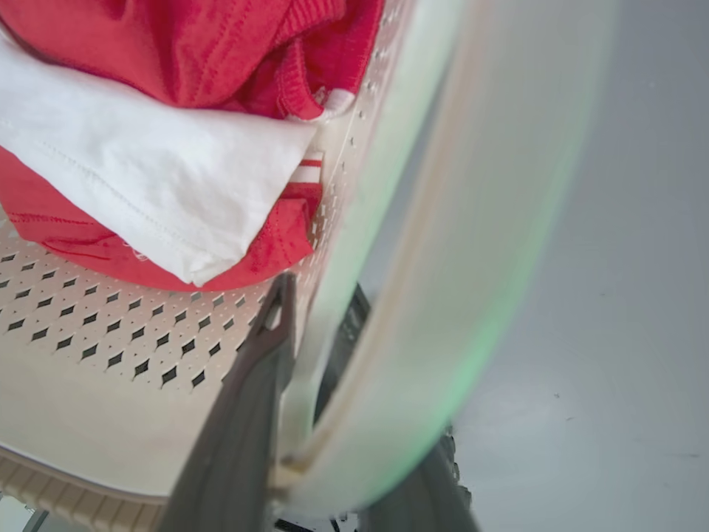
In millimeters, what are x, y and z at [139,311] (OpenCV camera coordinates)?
(-141, 30, 224)

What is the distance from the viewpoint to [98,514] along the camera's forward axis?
5.44 inches

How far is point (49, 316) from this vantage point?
0.661 ft

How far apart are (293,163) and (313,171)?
0.072ft

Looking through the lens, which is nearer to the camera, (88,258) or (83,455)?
(83,455)

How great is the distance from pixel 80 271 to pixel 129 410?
0.390 ft

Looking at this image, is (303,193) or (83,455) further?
(303,193)

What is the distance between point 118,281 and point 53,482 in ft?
0.436

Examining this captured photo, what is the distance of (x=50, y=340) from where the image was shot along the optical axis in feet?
0.631

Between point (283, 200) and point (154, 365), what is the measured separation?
130 mm

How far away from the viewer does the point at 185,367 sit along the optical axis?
20.5 centimetres

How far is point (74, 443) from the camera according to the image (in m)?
0.155

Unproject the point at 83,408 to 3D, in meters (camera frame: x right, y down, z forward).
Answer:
(-0.139, 0.074, 0.170)

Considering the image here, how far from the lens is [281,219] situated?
23.8 cm

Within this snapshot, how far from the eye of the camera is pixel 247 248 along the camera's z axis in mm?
242

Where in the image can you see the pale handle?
[428,295]

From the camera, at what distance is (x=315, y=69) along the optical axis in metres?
0.216
